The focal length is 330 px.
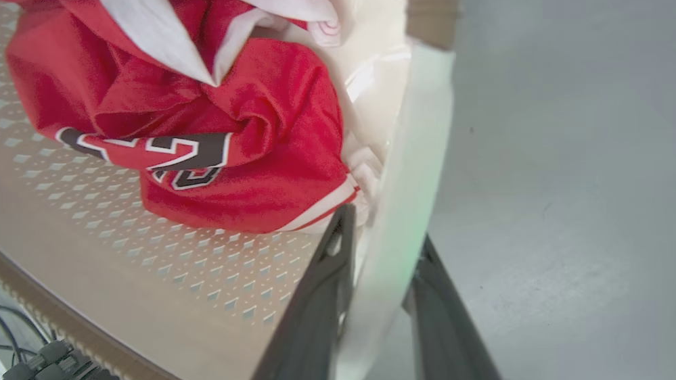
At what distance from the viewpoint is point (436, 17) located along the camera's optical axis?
71 mm

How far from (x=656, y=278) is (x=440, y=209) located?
151mm

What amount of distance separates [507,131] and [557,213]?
6.6 centimetres

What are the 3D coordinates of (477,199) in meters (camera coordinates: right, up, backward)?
(0.100, -0.007, -0.233)

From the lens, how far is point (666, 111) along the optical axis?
7.00 inches

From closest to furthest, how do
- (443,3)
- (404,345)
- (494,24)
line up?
(443,3)
(494,24)
(404,345)

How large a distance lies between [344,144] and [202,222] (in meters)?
0.119

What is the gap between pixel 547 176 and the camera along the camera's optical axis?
212 mm

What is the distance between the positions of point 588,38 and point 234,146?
8.98 inches

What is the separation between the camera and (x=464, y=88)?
0.707 feet

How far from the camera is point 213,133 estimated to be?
218 millimetres

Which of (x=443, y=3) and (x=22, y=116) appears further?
(x=22, y=116)

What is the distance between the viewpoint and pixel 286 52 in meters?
0.225

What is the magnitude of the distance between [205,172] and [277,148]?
53 mm

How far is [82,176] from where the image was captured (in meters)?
0.263

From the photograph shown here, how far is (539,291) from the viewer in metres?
0.232

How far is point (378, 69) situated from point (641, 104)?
16.5 cm

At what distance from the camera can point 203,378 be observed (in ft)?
0.520

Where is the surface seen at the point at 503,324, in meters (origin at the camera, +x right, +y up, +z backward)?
(0.129, -0.106, -0.248)

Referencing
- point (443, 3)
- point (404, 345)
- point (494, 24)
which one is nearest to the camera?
point (443, 3)

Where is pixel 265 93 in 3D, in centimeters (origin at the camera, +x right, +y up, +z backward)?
(-4.8, 6.4, -22.4)

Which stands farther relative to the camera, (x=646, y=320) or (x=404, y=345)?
(x=404, y=345)

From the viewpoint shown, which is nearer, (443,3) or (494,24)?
(443,3)
